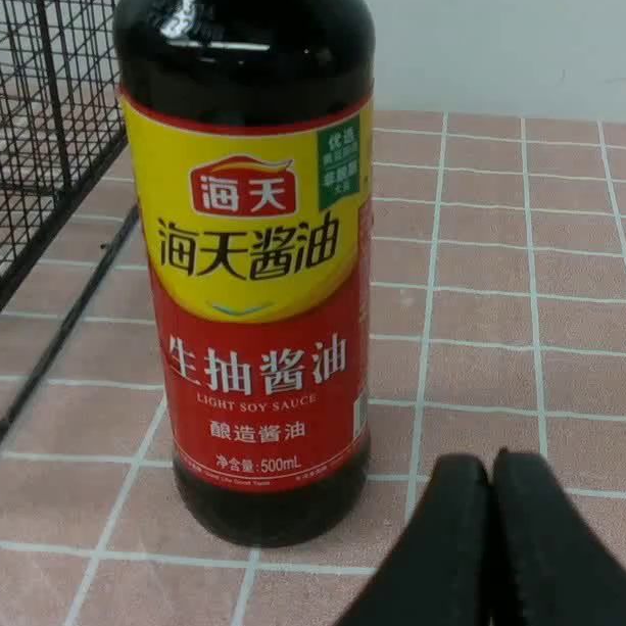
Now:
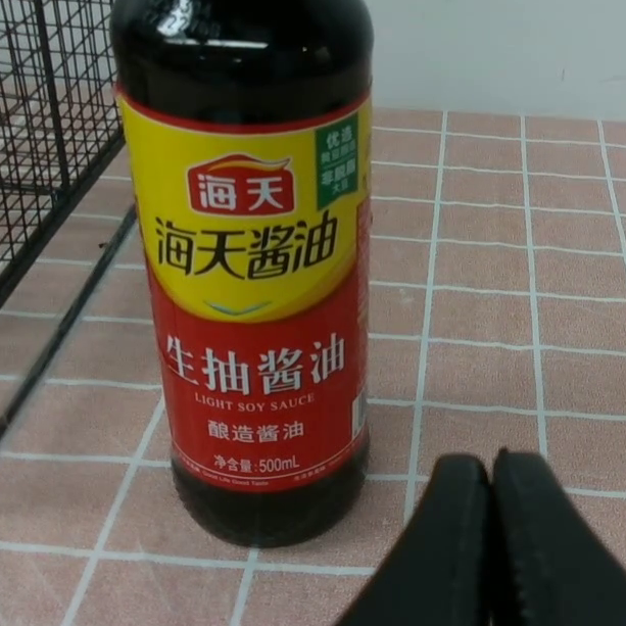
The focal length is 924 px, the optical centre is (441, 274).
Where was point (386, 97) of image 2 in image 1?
[387, 99]
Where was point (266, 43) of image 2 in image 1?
[268, 45]
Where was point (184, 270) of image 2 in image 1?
[186, 270]
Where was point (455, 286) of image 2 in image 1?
[456, 287]
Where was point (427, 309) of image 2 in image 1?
[428, 310]
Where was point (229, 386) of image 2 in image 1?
[231, 386]
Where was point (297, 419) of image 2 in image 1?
[299, 419]
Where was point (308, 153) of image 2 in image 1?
[310, 155]
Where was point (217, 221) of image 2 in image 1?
[219, 222]
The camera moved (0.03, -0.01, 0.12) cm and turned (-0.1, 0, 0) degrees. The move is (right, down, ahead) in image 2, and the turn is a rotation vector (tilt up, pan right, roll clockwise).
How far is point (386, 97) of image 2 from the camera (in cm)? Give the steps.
Same point in image 1: (387, 99)
Lens distortion: small
Corrected for the turn = (387, 99) rotated by (0.1, 0, 0) degrees = (387, 97)
Disparity in x = 387 - 386 = 1 px, too small to triangulate
Estimated depth ≈ 57.3 cm
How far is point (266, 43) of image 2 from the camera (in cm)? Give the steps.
Same point in image 1: (268, 45)
Lens distortion: small
Corrected for the turn = (268, 45) rotated by (0.1, 0, 0) degrees = (268, 43)
Disparity in x = 268 - 266 = 2 px, too small to triangulate
Estimated depth ≈ 18.9 cm
